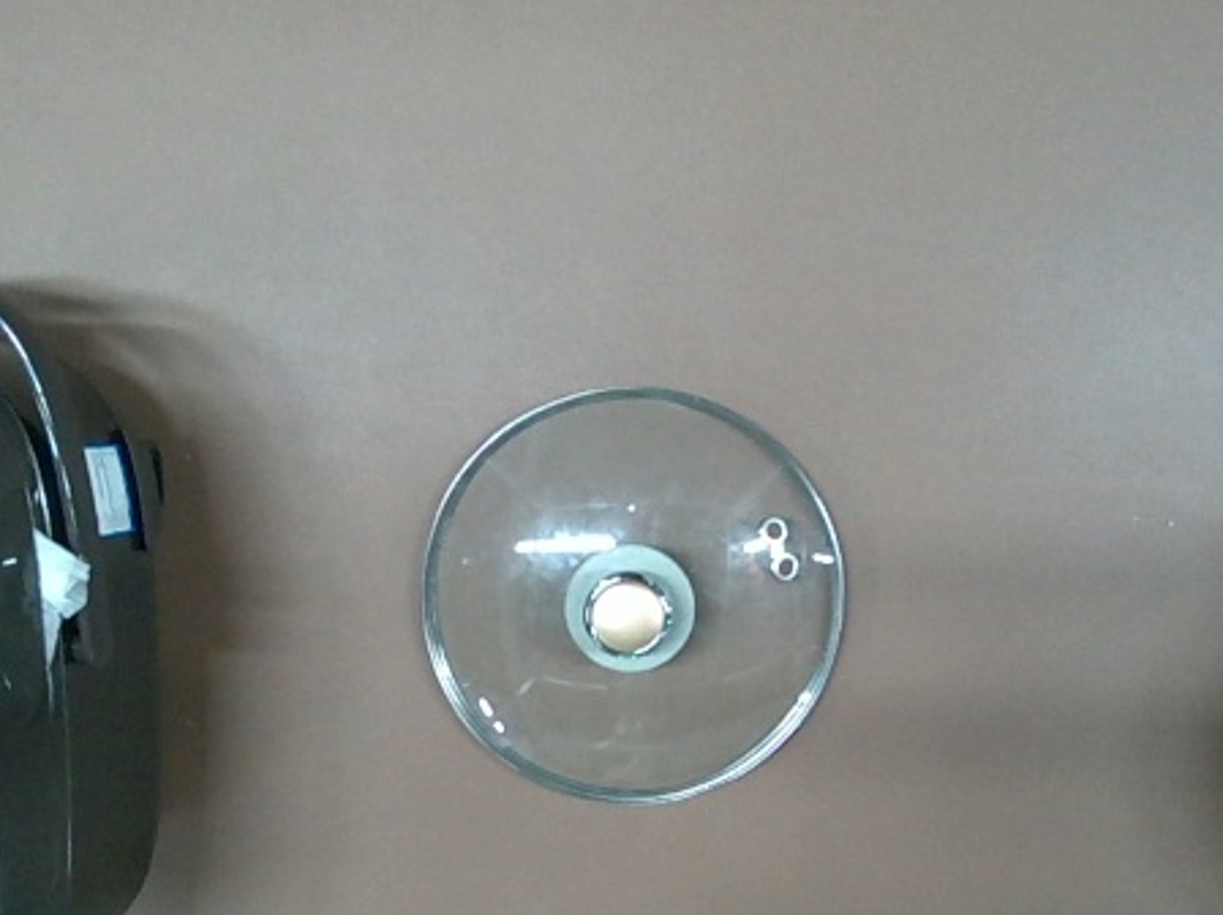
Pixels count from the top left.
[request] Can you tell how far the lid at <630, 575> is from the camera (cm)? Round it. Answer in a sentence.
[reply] The lid at <630, 575> has a depth from the camera of 56 cm.
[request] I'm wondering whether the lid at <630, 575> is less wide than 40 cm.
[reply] Yes
